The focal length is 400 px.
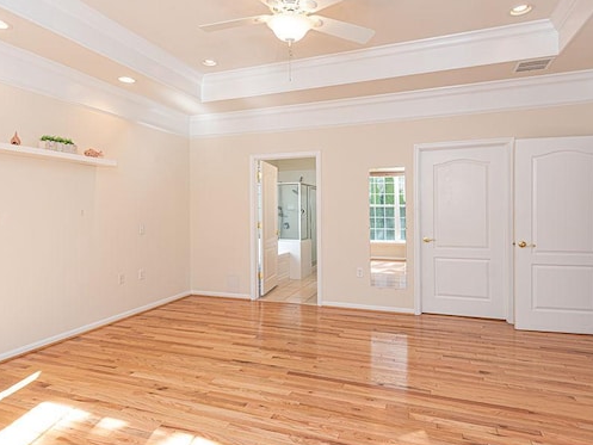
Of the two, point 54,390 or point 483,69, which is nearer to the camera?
point 54,390

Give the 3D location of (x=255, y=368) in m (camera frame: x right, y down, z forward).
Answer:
(-0.34, 1.20, 3.29)

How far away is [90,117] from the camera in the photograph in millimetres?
4194

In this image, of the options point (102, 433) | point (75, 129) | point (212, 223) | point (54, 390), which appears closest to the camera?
point (102, 433)

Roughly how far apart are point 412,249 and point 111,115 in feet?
12.9

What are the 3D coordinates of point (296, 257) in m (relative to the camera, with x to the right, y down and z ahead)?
(-0.01, 0.66, 7.62)

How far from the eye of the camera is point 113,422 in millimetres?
2410

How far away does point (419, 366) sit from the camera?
334 cm

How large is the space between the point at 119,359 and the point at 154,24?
302cm

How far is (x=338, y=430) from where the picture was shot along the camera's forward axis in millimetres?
2381

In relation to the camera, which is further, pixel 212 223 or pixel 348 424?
pixel 212 223

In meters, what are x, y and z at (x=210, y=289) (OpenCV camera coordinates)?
(-1.30, 1.00, 5.93)

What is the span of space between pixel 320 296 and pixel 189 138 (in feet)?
9.97

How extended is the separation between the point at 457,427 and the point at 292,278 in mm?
5233

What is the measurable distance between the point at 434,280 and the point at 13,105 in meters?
4.84

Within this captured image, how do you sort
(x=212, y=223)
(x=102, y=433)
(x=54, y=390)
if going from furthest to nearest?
1. (x=212, y=223)
2. (x=54, y=390)
3. (x=102, y=433)

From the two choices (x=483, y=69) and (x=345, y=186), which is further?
(x=345, y=186)

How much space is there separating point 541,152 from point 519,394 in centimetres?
263

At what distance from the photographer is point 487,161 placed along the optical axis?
15.6 feet

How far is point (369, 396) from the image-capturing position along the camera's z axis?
2.80 m

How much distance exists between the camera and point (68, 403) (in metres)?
2.64

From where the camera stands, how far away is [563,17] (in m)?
3.38

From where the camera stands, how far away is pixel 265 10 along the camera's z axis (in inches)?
133
